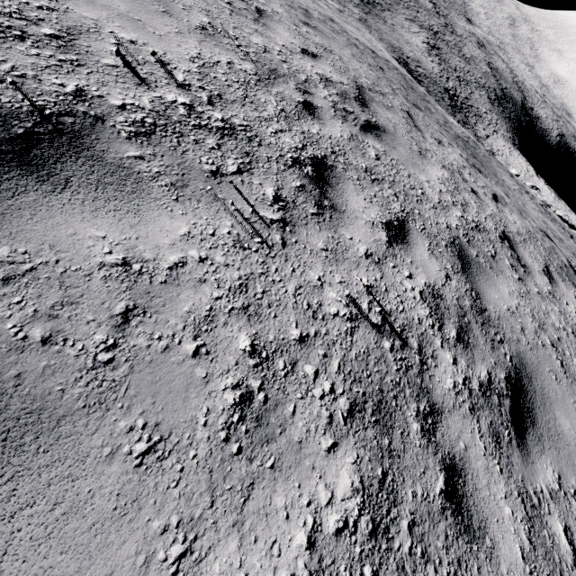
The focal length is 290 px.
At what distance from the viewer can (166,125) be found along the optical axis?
6.90 feet

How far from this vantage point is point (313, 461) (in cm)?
142

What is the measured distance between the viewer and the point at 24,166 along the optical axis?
1432 mm

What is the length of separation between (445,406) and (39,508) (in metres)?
2.27

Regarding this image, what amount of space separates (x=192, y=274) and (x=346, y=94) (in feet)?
16.0

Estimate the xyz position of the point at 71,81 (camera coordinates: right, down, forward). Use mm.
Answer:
(-1397, -1334, 1859)

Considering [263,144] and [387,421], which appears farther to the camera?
[263,144]

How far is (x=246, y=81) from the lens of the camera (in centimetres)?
314

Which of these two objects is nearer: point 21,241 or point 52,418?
point 52,418

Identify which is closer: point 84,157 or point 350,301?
point 84,157

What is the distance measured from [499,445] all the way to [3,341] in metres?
3.03

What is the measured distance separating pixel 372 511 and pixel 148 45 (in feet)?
12.4

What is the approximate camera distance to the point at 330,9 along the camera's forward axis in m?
14.8

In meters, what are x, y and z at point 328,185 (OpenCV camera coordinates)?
(0.40, -1.01, 2.86)

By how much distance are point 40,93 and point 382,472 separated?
2.92m

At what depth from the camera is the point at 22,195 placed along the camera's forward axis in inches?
53.5

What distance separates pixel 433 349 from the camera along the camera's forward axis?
2363mm

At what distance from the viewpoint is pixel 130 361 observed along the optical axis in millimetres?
1242

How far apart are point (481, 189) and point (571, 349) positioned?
3.95m

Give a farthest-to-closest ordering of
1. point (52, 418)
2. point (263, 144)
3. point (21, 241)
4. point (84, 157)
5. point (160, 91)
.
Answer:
point (263, 144) > point (160, 91) > point (84, 157) > point (21, 241) > point (52, 418)

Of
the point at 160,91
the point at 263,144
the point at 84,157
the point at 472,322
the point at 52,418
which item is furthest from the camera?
the point at 472,322

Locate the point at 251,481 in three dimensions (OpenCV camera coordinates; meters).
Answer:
(-0.16, 0.84, 1.25)

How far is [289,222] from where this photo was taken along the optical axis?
2262 millimetres
